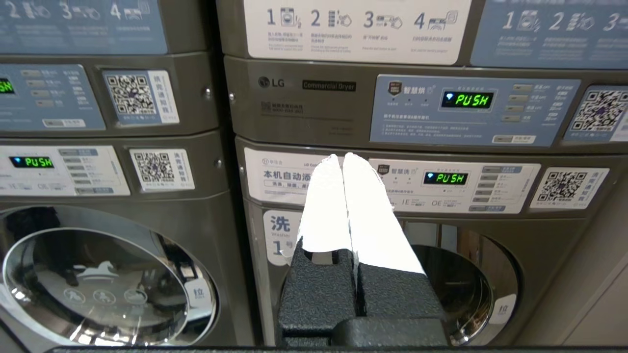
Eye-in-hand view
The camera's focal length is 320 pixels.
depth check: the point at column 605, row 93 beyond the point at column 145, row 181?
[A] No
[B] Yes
[A]
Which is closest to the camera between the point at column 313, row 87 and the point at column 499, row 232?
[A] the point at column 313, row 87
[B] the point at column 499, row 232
[A]
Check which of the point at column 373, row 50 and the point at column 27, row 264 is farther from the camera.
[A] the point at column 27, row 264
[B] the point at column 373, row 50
[A]
